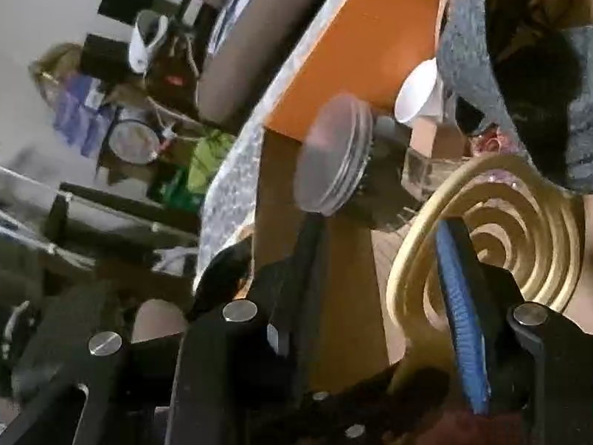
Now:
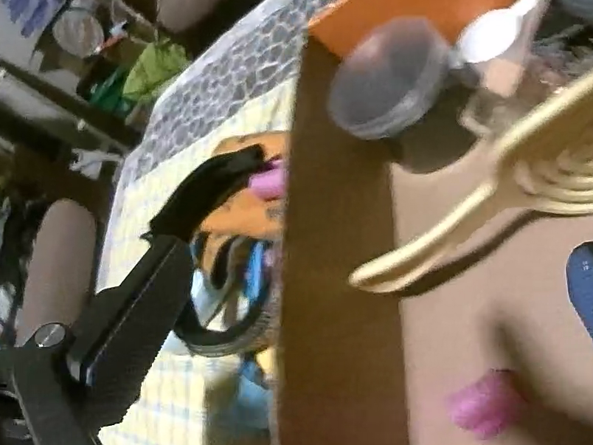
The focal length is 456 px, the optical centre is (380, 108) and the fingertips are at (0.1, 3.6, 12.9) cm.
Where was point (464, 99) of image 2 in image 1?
[401, 161]
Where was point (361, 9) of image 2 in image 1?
[303, 92]
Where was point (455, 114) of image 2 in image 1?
[397, 177]
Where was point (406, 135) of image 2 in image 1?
[364, 203]
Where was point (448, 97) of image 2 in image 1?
[387, 162]
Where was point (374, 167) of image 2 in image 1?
[350, 236]
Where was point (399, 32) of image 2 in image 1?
[333, 110]
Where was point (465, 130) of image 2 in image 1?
[407, 192]
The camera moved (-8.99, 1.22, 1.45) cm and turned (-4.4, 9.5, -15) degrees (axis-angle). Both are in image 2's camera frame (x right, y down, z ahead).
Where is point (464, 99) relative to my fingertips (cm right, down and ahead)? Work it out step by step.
Match in image 1: (401, 161)
Lens distortion: small
Corrected for the turn = (401, 161) rotated by (4.4, -9.5, 15) degrees = (316, 120)
Disparity in x = 316 − 464 = -148 px
Pixels from centre = 316 − 380 = -64 px
Depth = (focal length × move right − pixels from centre × move ahead) ÷ disparity = (456 × (-8.99) − (-64) × 1.45) ÷ (-148) = (-4099.44 − (-92.8)) ÷ (-148) = -4006.64 ÷ (-148) = 27.1 cm
Right of the camera = (x − centre x) × depth ÷ focal length = (464 − 380) × 27.1 ÷ 456 = 5.0 cm
Down from the camera = (y − centre y) × depth ÷ focal length = (99 − 108) × 27.1 ÷ 456 = -0.5 cm
From the fingertips = (right, down, depth) − fingertips = (5.0, -0.5, 27.1) − (0.1, 3.6, 12.9) = (4.9, -4.1, 14.2) cm
If I closed now, would that point be between the fingertips? no
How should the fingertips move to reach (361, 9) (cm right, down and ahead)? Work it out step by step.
Match in image 1: (303, 92)
Lens distortion: small
Corrected for the turn = (303, 92) rotated by (4.4, -9.5, 15) degrees = (234, 25)
Disparity in x = 234 − 361 = -127 px
Pixels from centre = 234 − 380 = -146 px
Depth = (focal length × move right − pixels from centre × move ahead) ÷ disparity = (456 × (-8.99) − (-146) × 1.45) ÷ (-127) = (-4099.44 − (-211.7)) ÷ (-127) = -3887.74 ÷ (-127) = 30.6 cm
Right of the camera ≈ -1.3 cm
Down from the camera ≈ -6.8 cm
From the fingertips = (right, down, depth) − fingertips = (-1.3, -6.8, 30.6) − (0.1, 3.6, 12.9) = (-1.4, -10.4, 17.7) cm
If I closed now, would that point be between the fingertips? no
